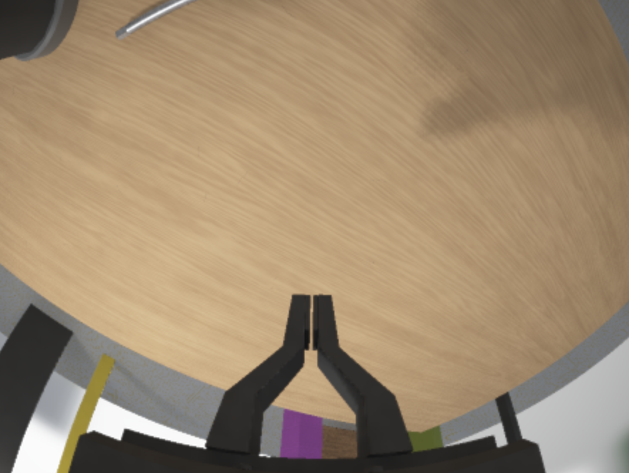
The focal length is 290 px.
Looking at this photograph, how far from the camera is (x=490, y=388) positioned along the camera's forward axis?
0.431 metres

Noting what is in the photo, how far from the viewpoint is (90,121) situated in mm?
168

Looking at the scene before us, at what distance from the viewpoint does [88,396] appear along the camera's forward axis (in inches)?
58.71

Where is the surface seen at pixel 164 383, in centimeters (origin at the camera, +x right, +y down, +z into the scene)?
(-130.8, 127.6, 202.6)

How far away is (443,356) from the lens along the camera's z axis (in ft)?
1.129

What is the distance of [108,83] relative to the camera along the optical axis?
0.500ft

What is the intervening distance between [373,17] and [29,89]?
291mm

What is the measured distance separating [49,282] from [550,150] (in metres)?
0.608

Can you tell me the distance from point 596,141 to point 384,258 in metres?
0.239

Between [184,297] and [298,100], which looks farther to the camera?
[184,297]

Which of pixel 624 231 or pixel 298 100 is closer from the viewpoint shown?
pixel 298 100

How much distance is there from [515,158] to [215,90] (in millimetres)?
227

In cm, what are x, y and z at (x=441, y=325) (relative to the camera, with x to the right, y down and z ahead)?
(14.9, 10.3, 30.1)

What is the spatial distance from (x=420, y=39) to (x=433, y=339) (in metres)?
0.316

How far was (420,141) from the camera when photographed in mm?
182

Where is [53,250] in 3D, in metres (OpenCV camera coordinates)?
(-0.321, 0.014, 0.249)

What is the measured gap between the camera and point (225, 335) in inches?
12.52

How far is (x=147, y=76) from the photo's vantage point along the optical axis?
0.154 m

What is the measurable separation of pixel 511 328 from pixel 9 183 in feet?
2.172

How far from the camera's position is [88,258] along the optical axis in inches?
9.99
